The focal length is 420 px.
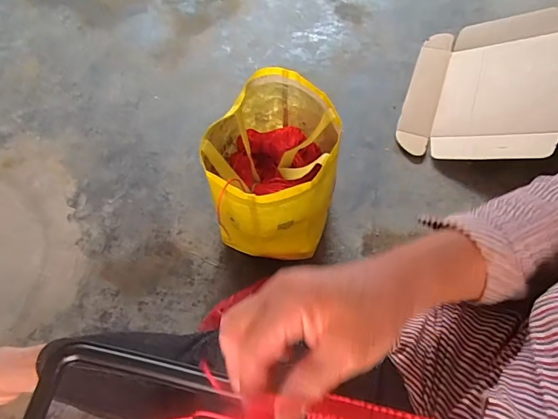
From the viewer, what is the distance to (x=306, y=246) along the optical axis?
0.795 m

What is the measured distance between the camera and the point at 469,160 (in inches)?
34.70

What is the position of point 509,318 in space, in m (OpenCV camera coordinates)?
(0.187, 0.088, 0.337)

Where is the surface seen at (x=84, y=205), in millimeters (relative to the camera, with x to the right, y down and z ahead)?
(-425, -9, 910)

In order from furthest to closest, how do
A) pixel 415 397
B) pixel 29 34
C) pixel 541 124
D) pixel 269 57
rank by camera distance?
pixel 29 34 > pixel 269 57 > pixel 541 124 > pixel 415 397

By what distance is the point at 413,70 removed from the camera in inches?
42.74

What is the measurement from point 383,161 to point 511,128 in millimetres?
270

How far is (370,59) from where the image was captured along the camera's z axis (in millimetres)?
1110

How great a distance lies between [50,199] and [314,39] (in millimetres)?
790

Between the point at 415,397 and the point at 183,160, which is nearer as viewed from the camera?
the point at 415,397

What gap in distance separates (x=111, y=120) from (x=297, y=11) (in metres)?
0.627

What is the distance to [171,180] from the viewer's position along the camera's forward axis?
0.935 metres

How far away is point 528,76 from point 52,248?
1.098 metres

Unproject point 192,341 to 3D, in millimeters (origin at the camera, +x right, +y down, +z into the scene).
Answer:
(-108, 165, 522)

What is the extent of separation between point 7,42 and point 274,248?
1.090m

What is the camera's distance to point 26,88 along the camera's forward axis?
1.103 metres

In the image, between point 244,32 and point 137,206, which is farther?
point 244,32

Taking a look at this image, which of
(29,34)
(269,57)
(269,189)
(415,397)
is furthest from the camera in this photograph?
(29,34)

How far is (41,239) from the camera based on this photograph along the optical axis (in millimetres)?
868

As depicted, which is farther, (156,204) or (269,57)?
(269,57)

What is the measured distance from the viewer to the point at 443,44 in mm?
1098

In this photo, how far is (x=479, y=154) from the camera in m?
0.872

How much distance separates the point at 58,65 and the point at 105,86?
0.183 metres
